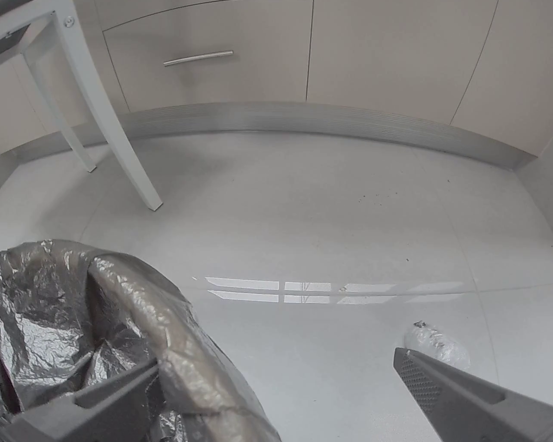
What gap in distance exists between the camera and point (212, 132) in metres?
0.614

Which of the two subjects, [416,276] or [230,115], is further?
[230,115]

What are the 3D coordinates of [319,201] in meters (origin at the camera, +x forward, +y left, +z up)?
(0.434, -0.085, 0.038)

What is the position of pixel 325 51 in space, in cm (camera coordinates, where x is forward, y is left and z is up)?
(39.0, -9.6, 34.7)

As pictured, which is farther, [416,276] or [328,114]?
[328,114]

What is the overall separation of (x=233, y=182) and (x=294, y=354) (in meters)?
0.352

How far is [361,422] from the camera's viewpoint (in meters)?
0.200

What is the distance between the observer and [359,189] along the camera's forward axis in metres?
0.459

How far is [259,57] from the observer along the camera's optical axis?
0.410m

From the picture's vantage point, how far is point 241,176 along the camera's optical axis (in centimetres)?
48.5

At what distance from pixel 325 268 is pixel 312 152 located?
1.037 ft

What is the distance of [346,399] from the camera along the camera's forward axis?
222 millimetres

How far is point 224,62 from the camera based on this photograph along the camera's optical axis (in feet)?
1.372

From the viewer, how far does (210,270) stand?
13.46 inches

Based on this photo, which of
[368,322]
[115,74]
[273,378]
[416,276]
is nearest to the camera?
[273,378]

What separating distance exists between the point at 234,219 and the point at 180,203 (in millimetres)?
127

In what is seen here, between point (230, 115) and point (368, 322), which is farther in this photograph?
point (230, 115)

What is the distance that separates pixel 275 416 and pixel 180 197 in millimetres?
423

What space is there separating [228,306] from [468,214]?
554mm

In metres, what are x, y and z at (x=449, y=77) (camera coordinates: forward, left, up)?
(0.376, -0.384, 0.334)

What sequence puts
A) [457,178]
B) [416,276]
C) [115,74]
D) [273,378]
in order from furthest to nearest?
[457,178] → [115,74] → [416,276] → [273,378]

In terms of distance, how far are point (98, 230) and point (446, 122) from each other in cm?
85.7

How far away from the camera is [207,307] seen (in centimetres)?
30.2
